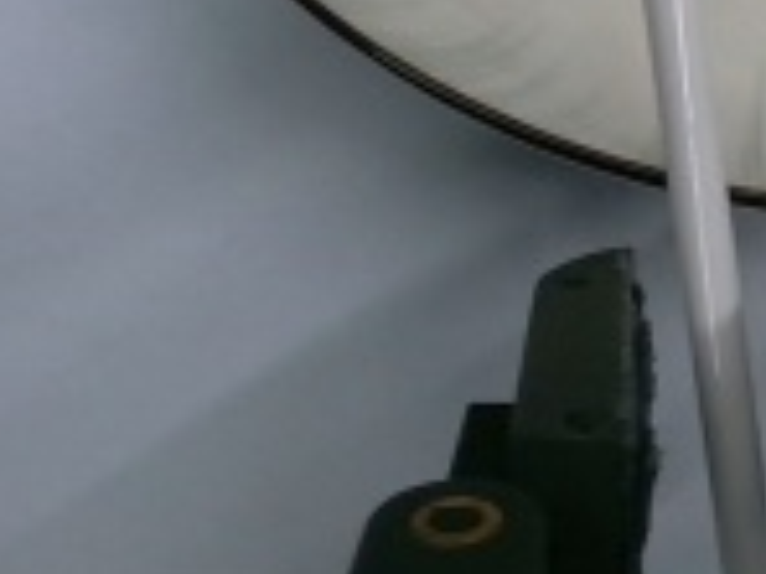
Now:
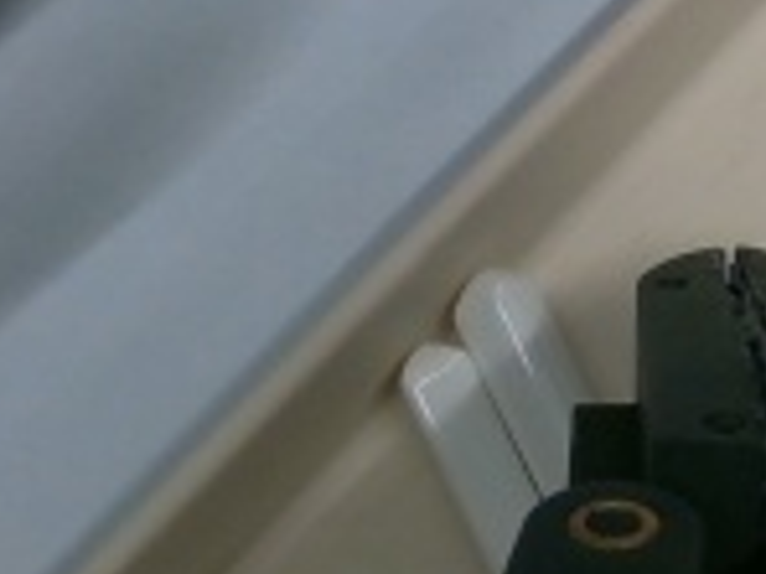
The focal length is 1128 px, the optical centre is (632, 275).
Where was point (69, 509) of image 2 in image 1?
out of view
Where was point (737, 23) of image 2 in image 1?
out of view
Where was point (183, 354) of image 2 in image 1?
out of view
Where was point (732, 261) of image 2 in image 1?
on the gripper
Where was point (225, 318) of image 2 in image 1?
out of view
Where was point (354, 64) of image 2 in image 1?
out of view
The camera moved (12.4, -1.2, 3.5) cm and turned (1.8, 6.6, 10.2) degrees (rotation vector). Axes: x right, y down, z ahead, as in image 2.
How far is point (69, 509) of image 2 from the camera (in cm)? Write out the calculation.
Same point in image 1: out of view, so can't triangulate
Depth ≈ 11.3 cm
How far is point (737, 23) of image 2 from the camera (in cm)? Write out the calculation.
Same point in image 1: out of view, so can't triangulate
Depth ≈ 12.9 cm
